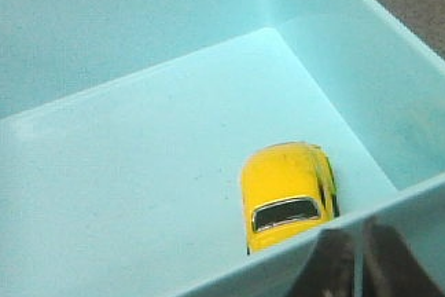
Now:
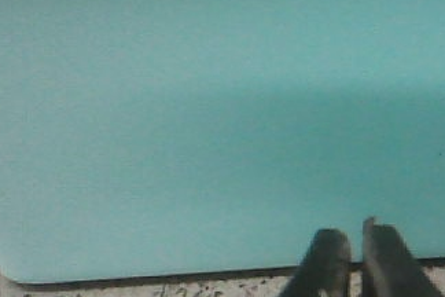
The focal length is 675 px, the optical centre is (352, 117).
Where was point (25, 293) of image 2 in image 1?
out of view
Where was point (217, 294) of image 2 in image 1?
out of view
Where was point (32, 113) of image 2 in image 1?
out of view
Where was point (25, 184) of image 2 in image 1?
out of view
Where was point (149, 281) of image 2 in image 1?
out of view
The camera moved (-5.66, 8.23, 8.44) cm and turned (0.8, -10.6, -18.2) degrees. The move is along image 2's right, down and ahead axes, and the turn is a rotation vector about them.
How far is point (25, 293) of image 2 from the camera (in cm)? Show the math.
In image 1: out of view, so can't triangulate
Estimated depth ≈ 17.6 cm
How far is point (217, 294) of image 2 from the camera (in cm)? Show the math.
In image 1: out of view, so can't triangulate
Estimated depth ≈ 17.6 cm
